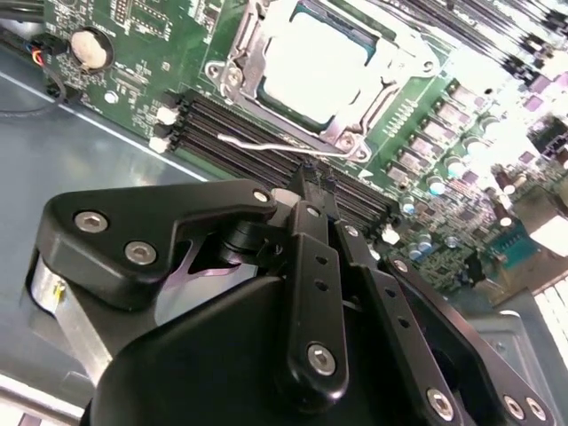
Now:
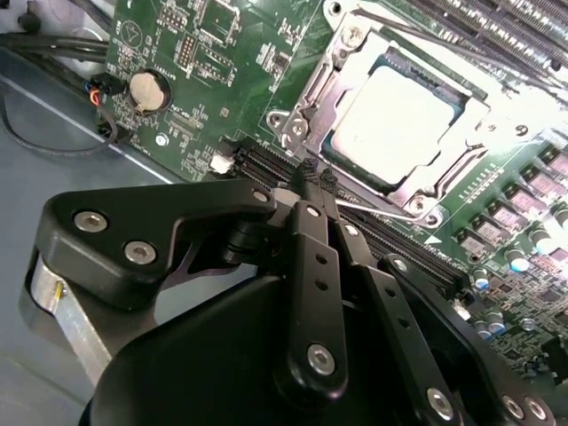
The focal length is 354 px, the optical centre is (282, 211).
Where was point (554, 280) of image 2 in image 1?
[468, 200]
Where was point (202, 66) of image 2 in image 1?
[139, 21]
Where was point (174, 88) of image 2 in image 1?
[115, 45]
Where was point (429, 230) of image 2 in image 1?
[360, 164]
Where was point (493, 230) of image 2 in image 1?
[413, 159]
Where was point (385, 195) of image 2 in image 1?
[318, 135]
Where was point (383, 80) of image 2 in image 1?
[303, 26]
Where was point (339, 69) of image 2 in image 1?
[263, 18]
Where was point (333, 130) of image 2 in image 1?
[264, 77]
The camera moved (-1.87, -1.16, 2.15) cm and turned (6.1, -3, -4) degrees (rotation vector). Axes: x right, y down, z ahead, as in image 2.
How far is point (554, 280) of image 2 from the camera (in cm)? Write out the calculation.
In image 1: (468, 200)
Lens distortion: small
Corrected for the turn = (468, 200) rotated by (-6.1, 3, 4) degrees = (492, 252)
Shift in x = 492 − 554 = -62 px
Pixels from centre = 492 − 282 = 210 px
Depth = (focal length × move right − pixels from centre × move ahead) ÷ shift = (354 × (-1.87) − 210 × 2.15) ÷ (-62) = (-661.98 − 451.5) ÷ (-62) = -1113.48 ÷ (-62) = 18.0 cm
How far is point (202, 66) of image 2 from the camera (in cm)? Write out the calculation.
In image 1: (139, 21)
Lens distortion: small
Corrected for the turn = (139, 21) rotated by (-6.1, 3, 4) degrees = (178, 62)
Shift in x = 178 − 202 = -24 px
Pixels from centre = 178 − 282 = -104 px
Depth = (focal length × move right − pixels from centre × move ahead) ÷ shift = (354 × (-1.87) − (-104) × 2.15) ÷ (-24) = (-661.98 − (-223.6)) ÷ (-24) = -438.38 ÷ (-24) = 18.3 cm
